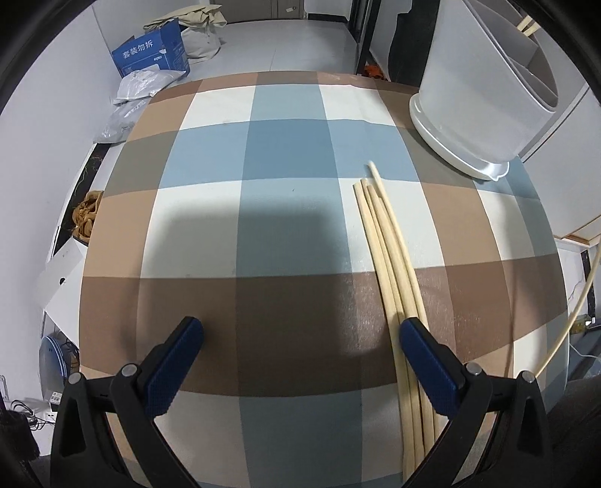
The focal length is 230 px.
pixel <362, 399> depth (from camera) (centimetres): 10.1
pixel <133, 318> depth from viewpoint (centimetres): 10.7
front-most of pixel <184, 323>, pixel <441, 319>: pixel <184, 323>
